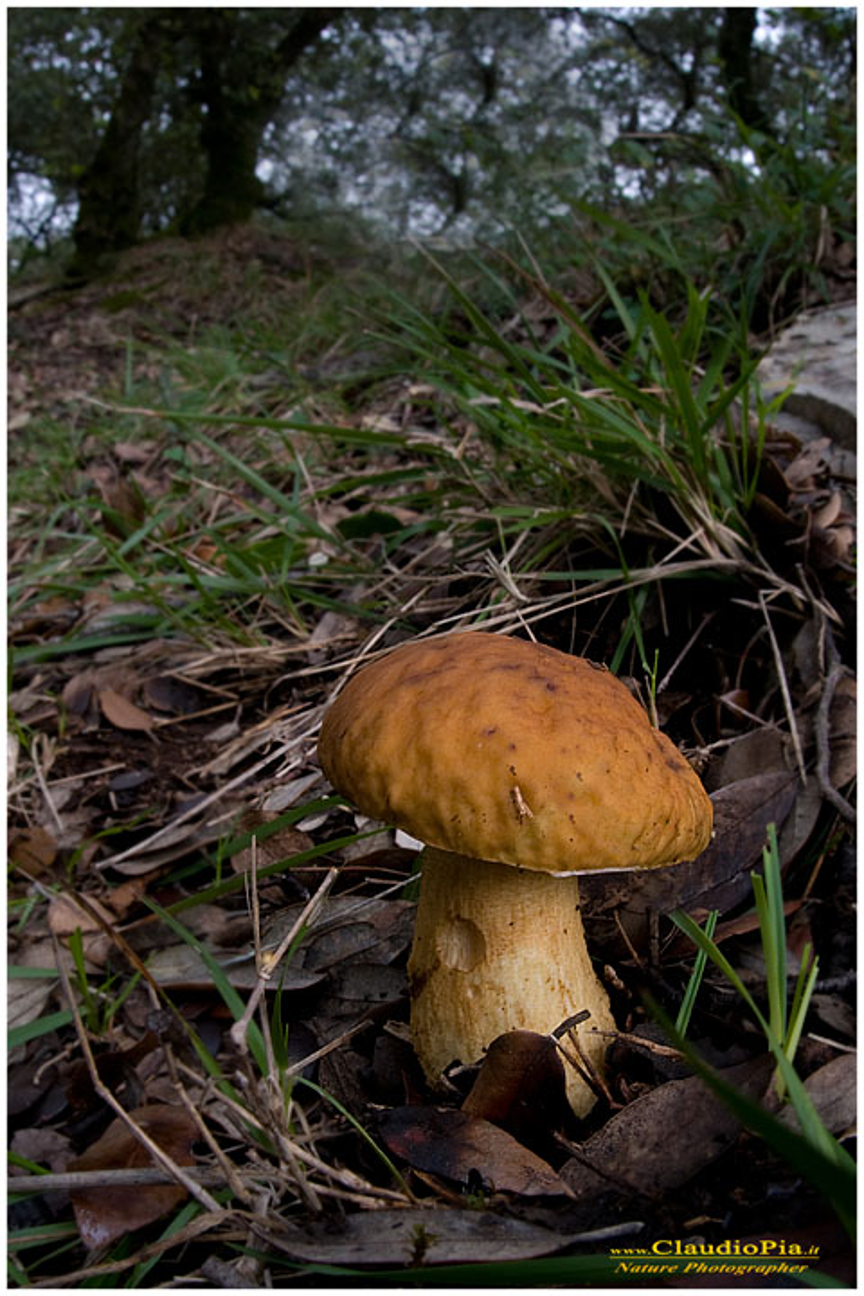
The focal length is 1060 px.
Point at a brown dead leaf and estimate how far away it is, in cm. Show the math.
Pixel: (420, 1239)
Endpoints: (269, 1239), (589, 1239)
Size in pixels = 589 - 269 = 320 px
Physical size ≈ 7.1 cm
Depth = focal length * physical size / size in pixels = 1060 * 7.1 / 320 = 23.5 cm
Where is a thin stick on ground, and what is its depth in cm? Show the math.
Pixel: (121, 1111)
Endpoints: (53, 935), (215, 1212)
Size in pixels = sqrt((215 - 53)^2 + (1212 - 935)^2) = 321 px
Physical size ≈ 7.2 cm
Depth = focal length * physical size / size in pixels = 1060 * 7.2 / 321 = 23.8 cm
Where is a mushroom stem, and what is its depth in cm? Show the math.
Pixel: (499, 963)
Endpoints: (432, 846), (584, 1113)
Size in pixels = sqrt((584 - 432)^2 + (1113 - 846)^2) = 307 px
Physical size ≈ 8.3 cm
Depth = focal length * physical size / size in pixels = 1060 * 8.3 / 307 = 28.7 cm
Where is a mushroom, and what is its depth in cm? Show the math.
Pixel: (510, 827)
Endpoints: (485, 636), (578, 1111)
Size in pixels = sqrt((578 - 485)^2 + (1111 - 636)^2) = 484 px
Physical size ≈ 12.0 cm
Depth = focal length * physical size / size in pixels = 1060 * 12.0 / 484 = 26.3 cm
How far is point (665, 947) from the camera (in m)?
0.315
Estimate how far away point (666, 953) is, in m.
0.315
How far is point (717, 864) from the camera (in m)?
0.328
